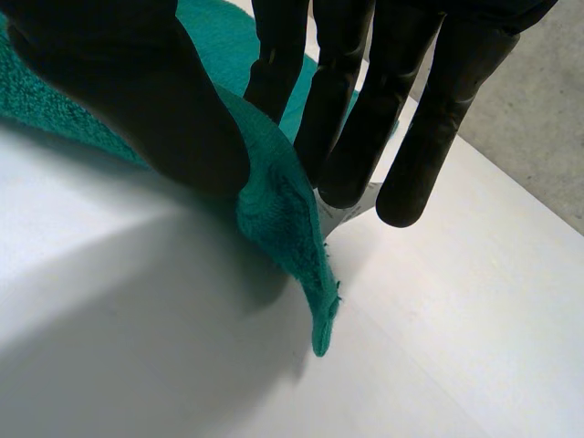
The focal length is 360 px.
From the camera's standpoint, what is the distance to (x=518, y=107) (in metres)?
0.58

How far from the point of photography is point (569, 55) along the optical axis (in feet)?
1.72

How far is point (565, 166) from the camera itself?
0.57m

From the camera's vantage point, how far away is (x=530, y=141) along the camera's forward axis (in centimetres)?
58.4

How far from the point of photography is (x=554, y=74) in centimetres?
54.0
